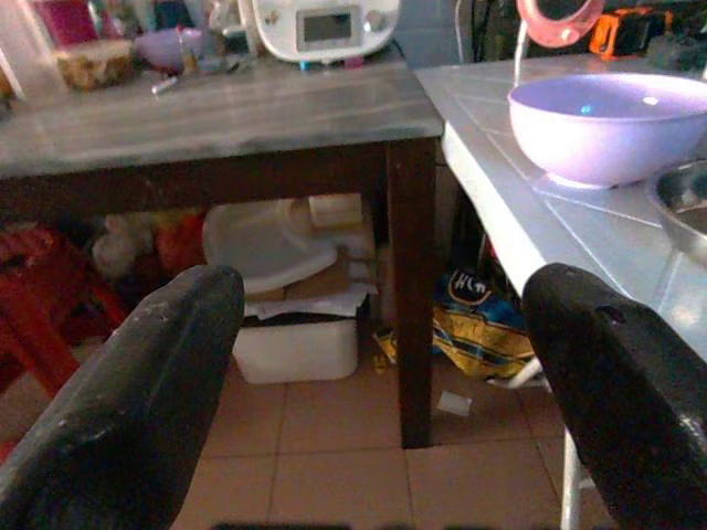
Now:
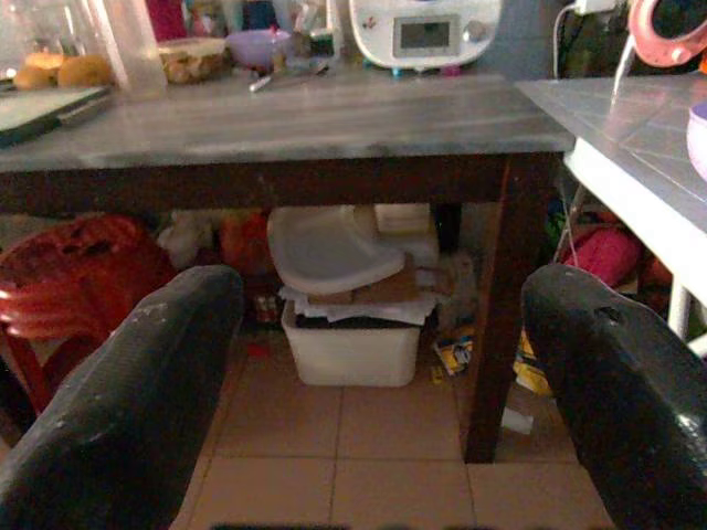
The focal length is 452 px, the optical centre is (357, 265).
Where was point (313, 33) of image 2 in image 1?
[225, 31]
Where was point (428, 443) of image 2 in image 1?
[368, 432]
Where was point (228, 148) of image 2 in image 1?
[102, 154]
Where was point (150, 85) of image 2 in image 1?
[51, 92]
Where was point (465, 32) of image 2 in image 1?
[366, 22]
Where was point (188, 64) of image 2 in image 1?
[93, 69]
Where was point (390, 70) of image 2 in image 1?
[297, 64]
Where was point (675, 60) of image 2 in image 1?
[565, 40]
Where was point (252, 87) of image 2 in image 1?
[154, 89]
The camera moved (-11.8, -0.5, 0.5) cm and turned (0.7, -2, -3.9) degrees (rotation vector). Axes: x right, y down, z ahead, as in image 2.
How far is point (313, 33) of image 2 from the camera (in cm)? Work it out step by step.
Match in image 1: (225, 31)
Lens distortion: small
Without the rotation = (225, 31) rotated by (-0.7, 2, 3.9) degrees = (258, 32)
Parallax in x = 258 - 313 = -55 px
Pixels from centre = 258 - 357 = -99 px
Depth = (focal length * move right - pixels from centre * move ahead) / parallax = (452 * (-11.8) - (-99) * 0.5) / (-55) = (-5333.6 - (-49.5)) / (-55) = -5284.1 / (-55) = 96.1 cm
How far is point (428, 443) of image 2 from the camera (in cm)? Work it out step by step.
Match in image 1: (368, 432)
Lens distortion: small
Without the rotation = (368, 432) rotated by (-0.7, 2, 3.9) degrees = (372, 439)
Parallax in x = 372 - 428 = -56 px
Pixels from centre = 372 - 357 = 15 px
Depth = (focal length * move right - pixels from centre * move ahead) / parallax = (452 * (-11.8) - 15 * 0.5) / (-56) = (-5333.6 - 7.5) / (-56) = -5341.1 / (-56) = 95.4 cm
